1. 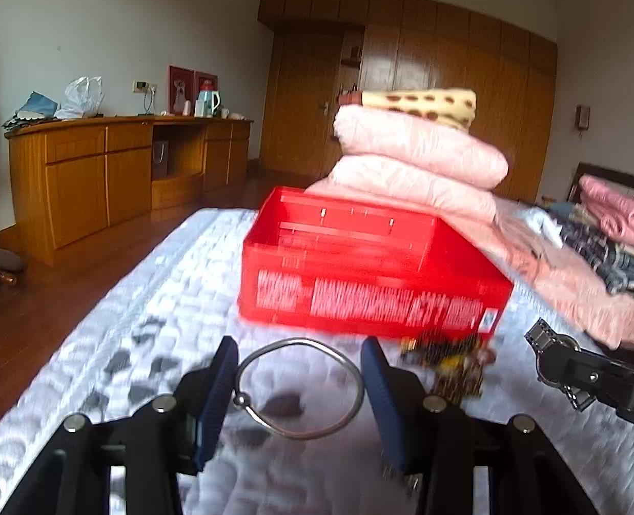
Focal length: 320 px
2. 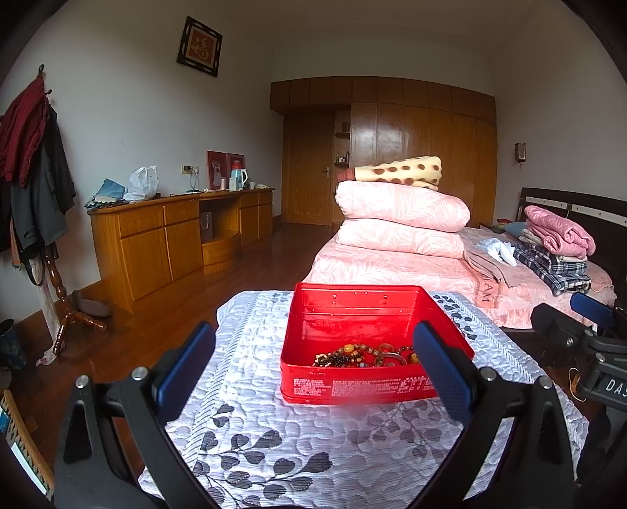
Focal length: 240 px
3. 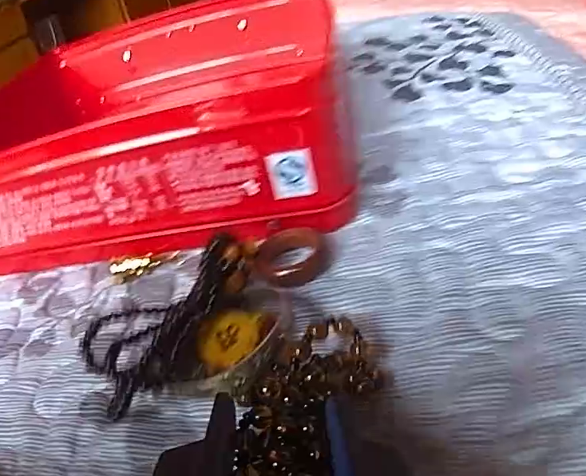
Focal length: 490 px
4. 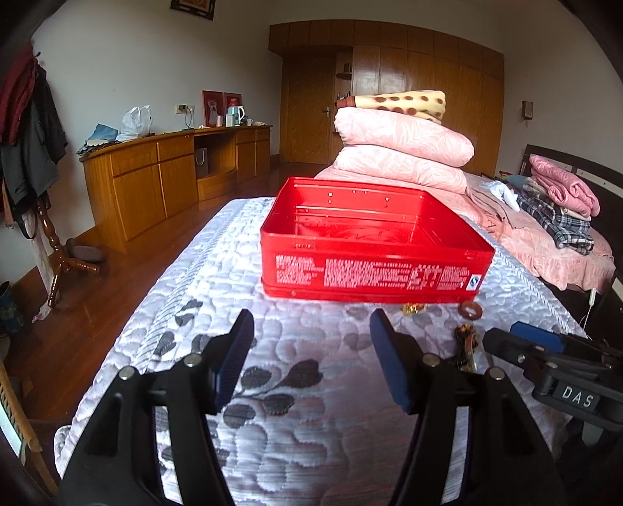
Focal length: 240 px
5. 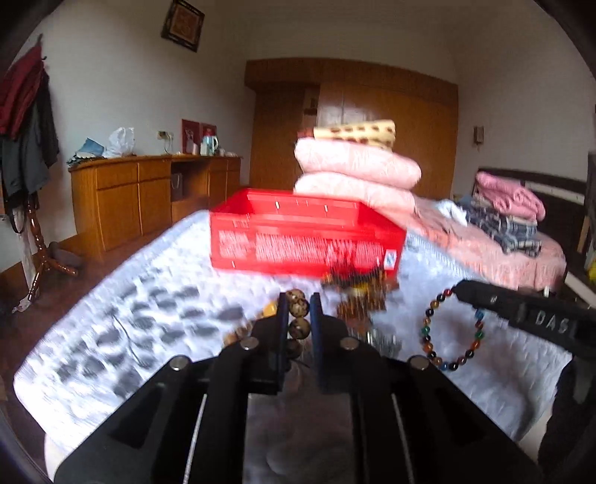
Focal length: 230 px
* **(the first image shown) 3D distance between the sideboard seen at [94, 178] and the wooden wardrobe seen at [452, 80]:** 3448 millimetres
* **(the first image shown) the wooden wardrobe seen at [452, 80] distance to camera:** 2866 millimetres
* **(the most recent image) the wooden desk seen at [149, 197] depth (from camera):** 1464 millimetres
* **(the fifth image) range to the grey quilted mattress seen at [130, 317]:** 154 millimetres
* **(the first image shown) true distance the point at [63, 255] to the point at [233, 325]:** 1475 millimetres
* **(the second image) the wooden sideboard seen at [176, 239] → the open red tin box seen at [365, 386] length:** 1690 millimetres
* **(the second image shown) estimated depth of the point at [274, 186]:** 3992 millimetres
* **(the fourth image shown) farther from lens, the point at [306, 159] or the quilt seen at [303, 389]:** the point at [306, 159]
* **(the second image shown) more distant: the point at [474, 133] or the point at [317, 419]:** the point at [474, 133]
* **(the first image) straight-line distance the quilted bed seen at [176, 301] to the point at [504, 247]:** 938 millimetres
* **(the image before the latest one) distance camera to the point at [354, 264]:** 205 millimetres
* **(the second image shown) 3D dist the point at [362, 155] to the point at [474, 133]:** 1837 millimetres
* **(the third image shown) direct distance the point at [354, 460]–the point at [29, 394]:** 137 millimetres
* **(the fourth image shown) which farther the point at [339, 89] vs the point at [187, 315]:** the point at [339, 89]
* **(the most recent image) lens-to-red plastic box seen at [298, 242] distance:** 255 millimetres
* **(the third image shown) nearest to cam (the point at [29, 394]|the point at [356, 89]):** the point at [29, 394]
